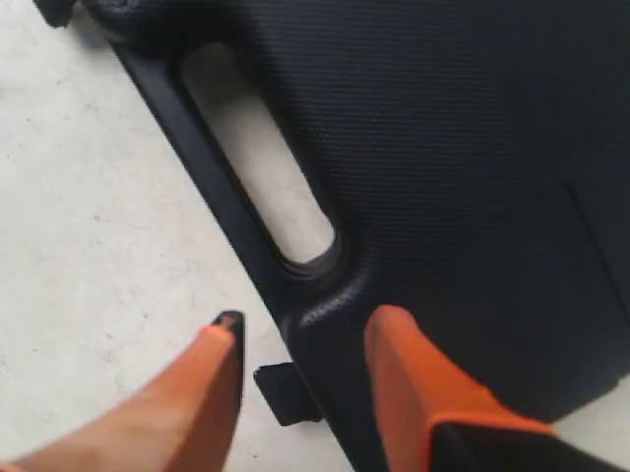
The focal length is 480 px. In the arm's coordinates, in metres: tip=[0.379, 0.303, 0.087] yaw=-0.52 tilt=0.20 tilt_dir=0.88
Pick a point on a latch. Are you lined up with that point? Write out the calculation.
Latch: pixel (288, 393)
Where the gripper would land: (304, 275)
Offset right in the picture ≈ -0.005 m
Offset up in the picture ≈ -0.054 m
Picture right, in the arm's axes = (cos(yaw), sin(yaw)) = (cos(-0.52), sin(-0.52)) = (0.868, -0.497)
Picture up, in the arm's axes = (-sin(yaw), cos(yaw)) = (0.497, 0.868)
Move = offset right * picture right + offset up * picture up = -0.005 * (0.868, -0.497) + (-0.054) * (0.497, 0.868) = (-0.031, -0.044) m
Goal = tip + move = (0.379, 0.303) + (-0.031, -0.044) = (0.348, 0.259) m
Distance to move = sqrt((-0.031)^2 + (-0.044)^2) = 0.054 m
Lined up (within 0.02 m)? 0.054 >= 0.02, so no
